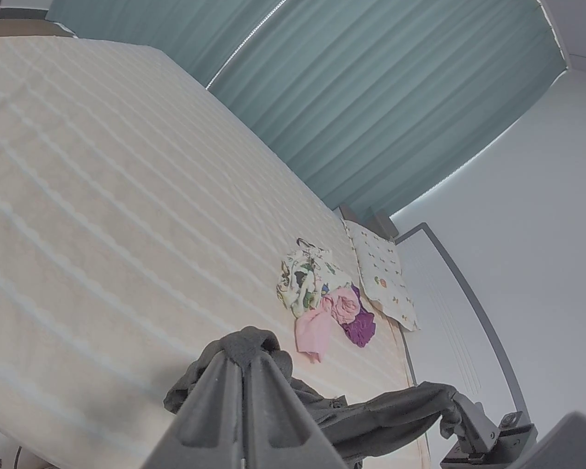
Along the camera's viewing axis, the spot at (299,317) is 58 cm out.
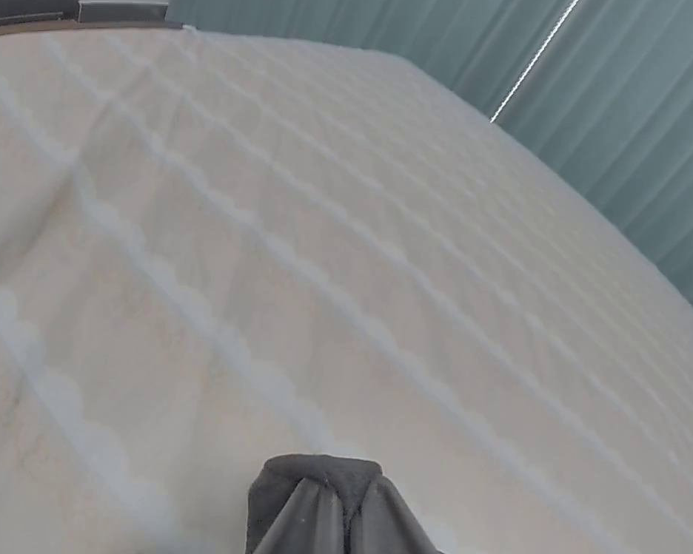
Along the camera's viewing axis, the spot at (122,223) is 20 cm out.
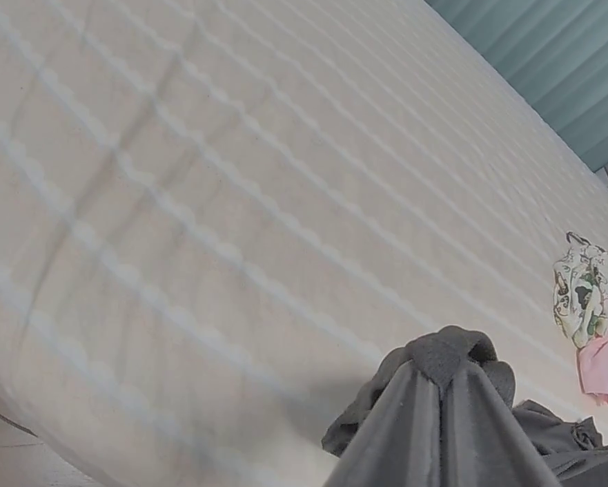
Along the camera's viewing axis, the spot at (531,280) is 56 cm out.
